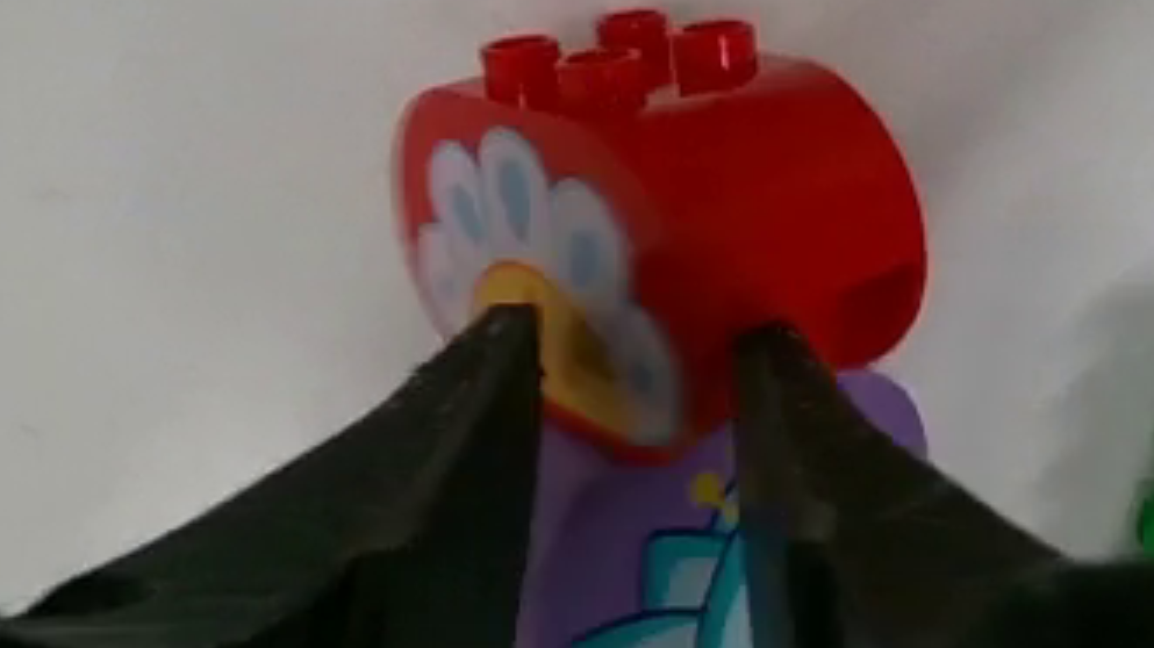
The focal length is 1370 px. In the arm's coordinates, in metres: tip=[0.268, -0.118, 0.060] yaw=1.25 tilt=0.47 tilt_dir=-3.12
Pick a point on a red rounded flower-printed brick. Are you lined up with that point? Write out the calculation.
Red rounded flower-printed brick: at (723, 186)
Where the gripper would land: (625, 335)
Error right in the picture ≈ 0.010 m
Error up in the picture ≈ 0.019 m
Picture right, in the arm's axes = (cos(yaw), sin(yaw)) = (cos(1.25), sin(1.25)) = (0.315, 0.949)
Picture up, in the arm's axes = (-sin(yaw), cos(yaw)) = (-0.949, 0.315)
Move = error right * picture right + error up * picture up = 0.010 * (0.315, 0.949) + 0.019 * (-0.949, 0.315) = (-0.015, 0.015) m
Target = tip + move = (0.268, -0.118) + (-0.015, 0.015) = (0.253, -0.103) m
Distance to move = sqrt((-0.015)^2 + 0.015^2) = 0.021 m
Lined up (within 0.02 m)? 0.021 >= 0.02, so no
